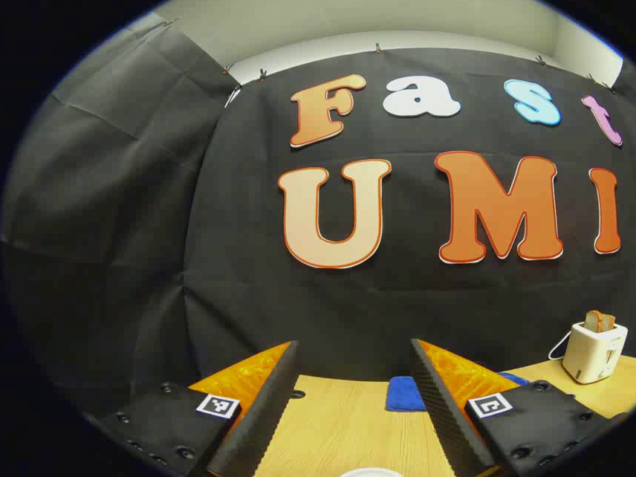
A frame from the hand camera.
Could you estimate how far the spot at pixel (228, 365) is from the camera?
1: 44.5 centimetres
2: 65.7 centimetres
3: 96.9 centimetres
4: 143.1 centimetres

2

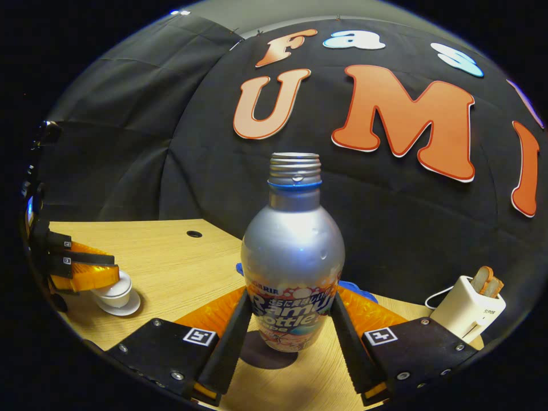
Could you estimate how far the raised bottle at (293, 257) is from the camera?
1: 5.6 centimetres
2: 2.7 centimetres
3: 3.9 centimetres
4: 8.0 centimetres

4

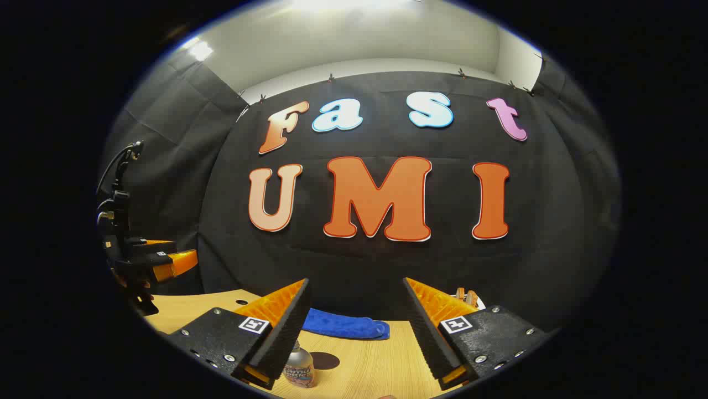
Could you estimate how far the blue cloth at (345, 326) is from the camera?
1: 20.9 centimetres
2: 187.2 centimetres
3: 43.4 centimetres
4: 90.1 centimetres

3

